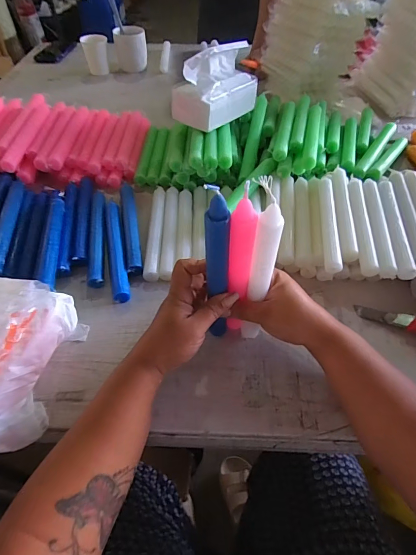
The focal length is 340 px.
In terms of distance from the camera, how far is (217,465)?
40.55 inches

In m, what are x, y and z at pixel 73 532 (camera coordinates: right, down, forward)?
(-0.107, 0.201, 0.272)

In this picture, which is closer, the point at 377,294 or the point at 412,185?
the point at 377,294

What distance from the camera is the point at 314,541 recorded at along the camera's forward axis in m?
0.418

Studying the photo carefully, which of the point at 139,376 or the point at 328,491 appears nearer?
the point at 139,376

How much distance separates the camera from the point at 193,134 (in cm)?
59.5

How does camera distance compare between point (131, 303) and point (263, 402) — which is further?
point (131, 303)

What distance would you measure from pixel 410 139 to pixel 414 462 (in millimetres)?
662

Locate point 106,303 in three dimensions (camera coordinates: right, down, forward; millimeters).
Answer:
(-135, 34, 457)

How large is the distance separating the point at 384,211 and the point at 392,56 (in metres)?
0.531

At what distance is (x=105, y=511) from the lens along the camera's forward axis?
11.51 inches

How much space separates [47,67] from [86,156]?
602mm

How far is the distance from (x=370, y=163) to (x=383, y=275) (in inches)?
10.88

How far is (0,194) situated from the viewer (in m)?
0.559

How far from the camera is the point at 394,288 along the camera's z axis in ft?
1.543

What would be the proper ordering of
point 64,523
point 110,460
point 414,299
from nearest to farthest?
point 64,523
point 110,460
point 414,299

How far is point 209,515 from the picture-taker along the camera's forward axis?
3.330ft

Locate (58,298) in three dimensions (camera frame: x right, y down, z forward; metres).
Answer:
(-0.177, 0.025, 0.408)

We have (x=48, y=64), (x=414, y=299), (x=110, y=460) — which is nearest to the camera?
(x=110, y=460)

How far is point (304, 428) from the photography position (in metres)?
0.363

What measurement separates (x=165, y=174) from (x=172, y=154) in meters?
0.042

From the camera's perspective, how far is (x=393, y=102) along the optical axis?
77.9 cm

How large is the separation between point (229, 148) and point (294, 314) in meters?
0.336
